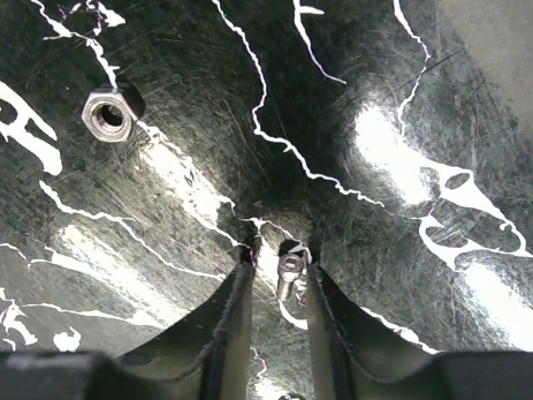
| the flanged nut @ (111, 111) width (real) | 0.5 in |
